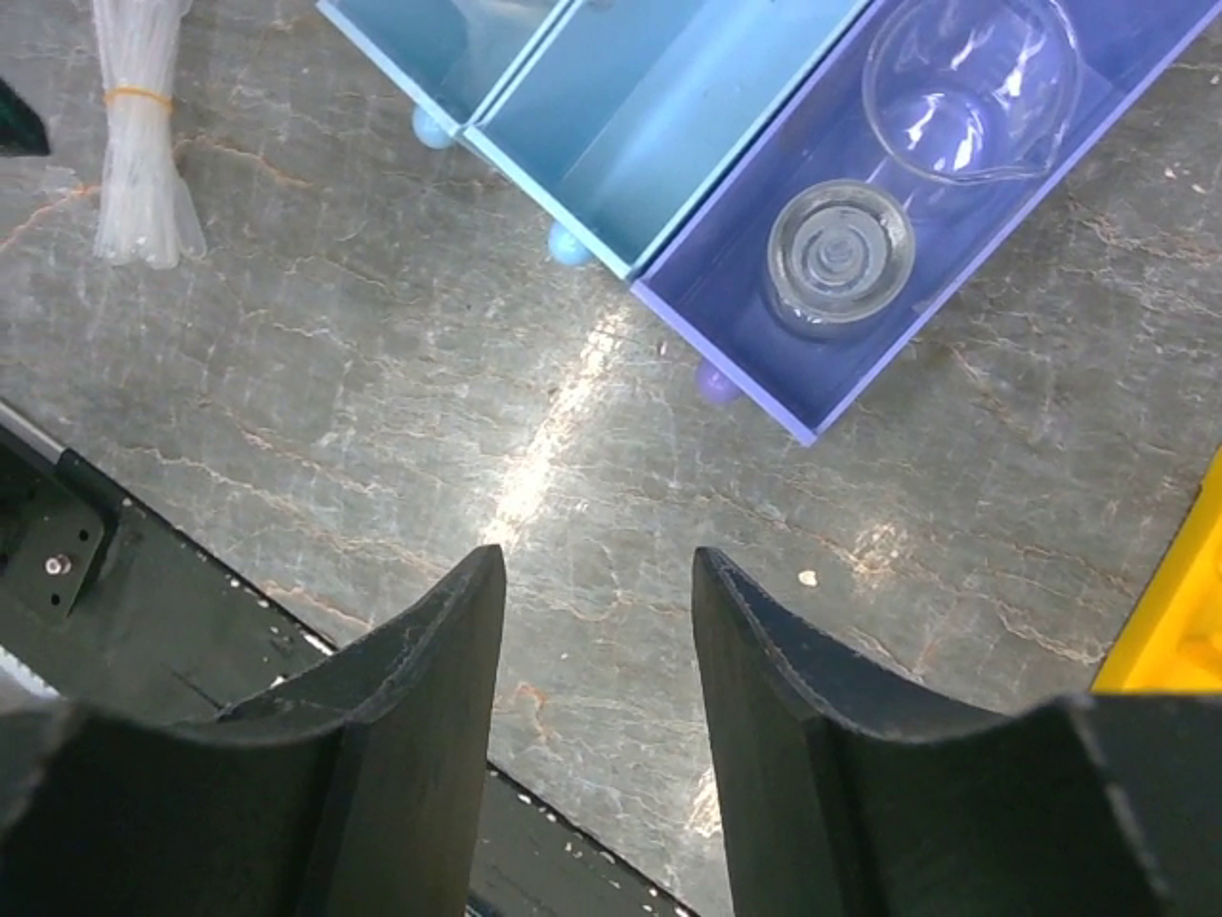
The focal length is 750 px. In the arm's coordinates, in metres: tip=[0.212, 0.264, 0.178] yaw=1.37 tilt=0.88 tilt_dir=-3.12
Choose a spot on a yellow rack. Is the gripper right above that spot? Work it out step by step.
Yellow rack: at (1169, 648)
Where the gripper would land: (707, 504)
Gap right in the picture: about 0.162 m
Gap up in the picture: about -0.048 m
Picture right, in the arm's axes = (cos(yaw), sin(yaw)) = (cos(1.37), sin(1.37)) = (0.199, 0.980)
Picture up, in the arm's axes = (-sin(yaw), cos(yaw)) = (-0.980, 0.199)
Move = gap right * picture right + gap up * picture up = 0.162 * (0.199, 0.980) + (-0.048) * (-0.980, 0.199) = (0.079, 0.149) m
Target = tip + move = (0.212, 0.264) + (0.079, 0.149) = (0.291, 0.413) m
Length of the move = sqrt(0.079^2 + 0.149^2) = 0.169 m
Lined up (within 0.02 m)? 0.169 >= 0.02, so no
